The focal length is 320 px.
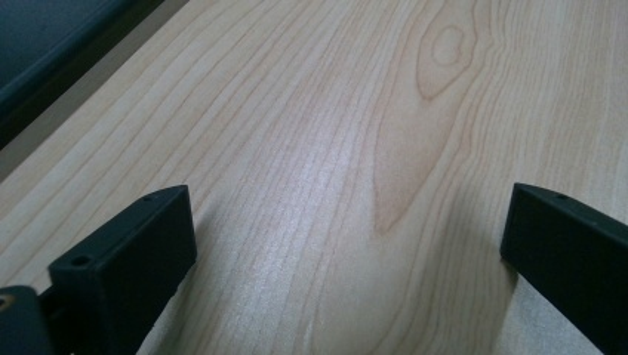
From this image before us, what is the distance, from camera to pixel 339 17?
0.182 meters

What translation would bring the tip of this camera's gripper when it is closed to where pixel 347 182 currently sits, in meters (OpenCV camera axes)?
(0.004, -0.005, 0.021)

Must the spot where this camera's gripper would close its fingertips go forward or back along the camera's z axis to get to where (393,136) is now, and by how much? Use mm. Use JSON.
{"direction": "forward", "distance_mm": 32}

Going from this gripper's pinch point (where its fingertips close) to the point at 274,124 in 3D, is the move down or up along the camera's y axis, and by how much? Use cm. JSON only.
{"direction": "up", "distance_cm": 3.2}

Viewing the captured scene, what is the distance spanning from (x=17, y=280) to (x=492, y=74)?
0.212m

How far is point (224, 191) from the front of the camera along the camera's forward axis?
5.16 inches

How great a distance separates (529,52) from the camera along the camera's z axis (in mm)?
173

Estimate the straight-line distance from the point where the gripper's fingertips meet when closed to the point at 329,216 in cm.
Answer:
1.7

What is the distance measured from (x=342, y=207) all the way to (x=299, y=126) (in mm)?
44

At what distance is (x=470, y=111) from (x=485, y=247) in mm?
68

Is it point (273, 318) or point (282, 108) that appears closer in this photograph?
point (273, 318)

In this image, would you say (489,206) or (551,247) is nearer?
(551,247)

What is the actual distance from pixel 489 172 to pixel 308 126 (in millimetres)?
81

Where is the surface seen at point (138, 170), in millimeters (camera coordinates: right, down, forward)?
(-73, -3, 133)

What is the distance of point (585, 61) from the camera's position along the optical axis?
171mm

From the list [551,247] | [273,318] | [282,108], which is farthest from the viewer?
[282,108]

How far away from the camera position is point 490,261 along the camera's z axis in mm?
111

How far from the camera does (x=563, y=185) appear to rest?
132mm

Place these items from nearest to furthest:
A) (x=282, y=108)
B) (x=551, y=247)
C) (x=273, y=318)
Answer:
(x=551, y=247), (x=273, y=318), (x=282, y=108)

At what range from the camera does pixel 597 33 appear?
0.594ft

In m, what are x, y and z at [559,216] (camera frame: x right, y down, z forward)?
(0.058, 0.009, 0.076)

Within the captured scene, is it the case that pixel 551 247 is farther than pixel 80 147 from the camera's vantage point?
No

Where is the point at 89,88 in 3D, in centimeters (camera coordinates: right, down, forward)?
(-11.0, -4.4, 15.6)

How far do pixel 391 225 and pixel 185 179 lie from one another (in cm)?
8.4

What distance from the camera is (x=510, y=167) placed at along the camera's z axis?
0.139 meters

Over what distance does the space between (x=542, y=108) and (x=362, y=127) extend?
9.0 centimetres

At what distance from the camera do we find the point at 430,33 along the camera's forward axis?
0.178 meters
